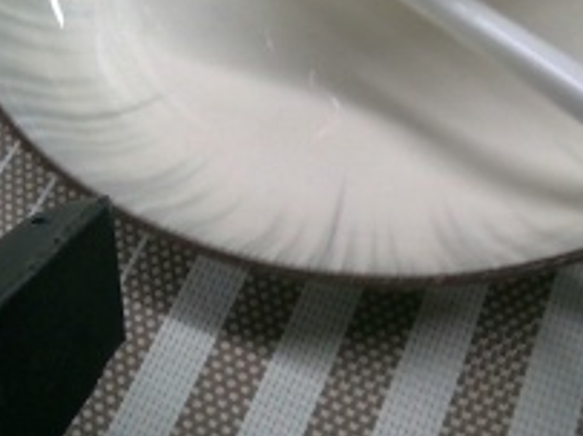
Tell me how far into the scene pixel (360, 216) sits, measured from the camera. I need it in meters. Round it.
0.12 meters.
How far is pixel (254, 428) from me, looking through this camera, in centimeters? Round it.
12 centimeters.
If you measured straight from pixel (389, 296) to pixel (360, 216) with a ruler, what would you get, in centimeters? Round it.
2 centimeters.
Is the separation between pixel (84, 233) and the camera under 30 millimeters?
No.
